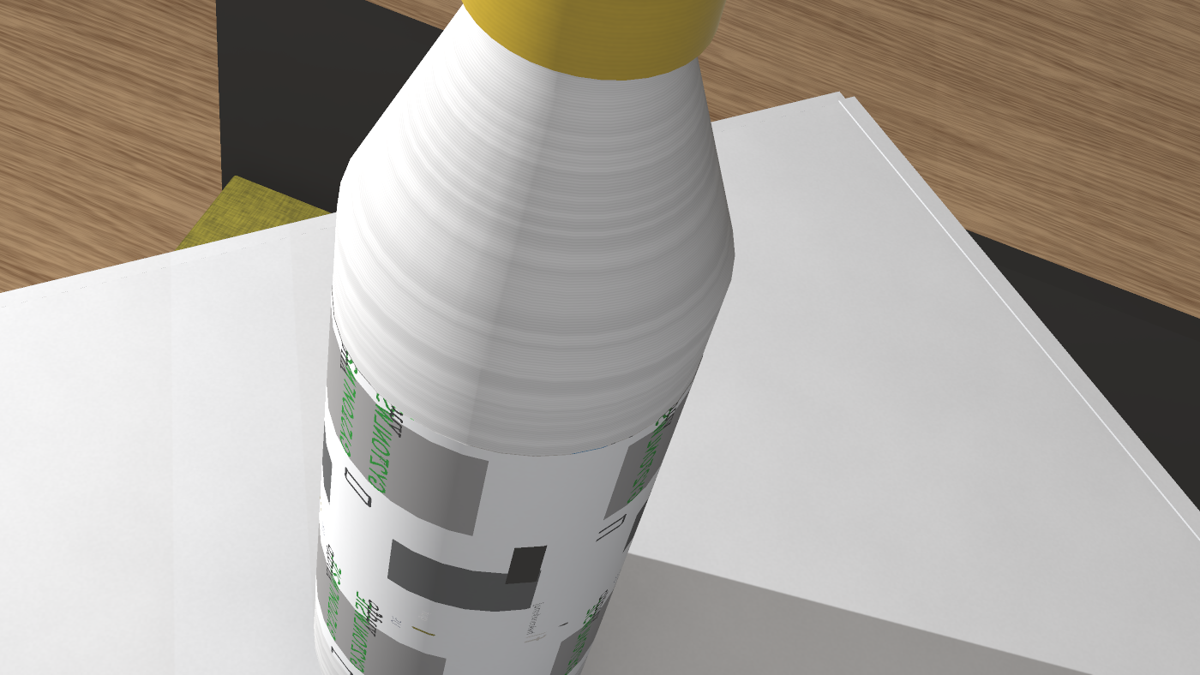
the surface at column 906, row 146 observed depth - 2500 millimetres
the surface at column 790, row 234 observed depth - 363 millimetres
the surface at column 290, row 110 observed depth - 995 millimetres
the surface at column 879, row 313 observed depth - 351 millimetres
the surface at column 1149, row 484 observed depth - 333 millimetres
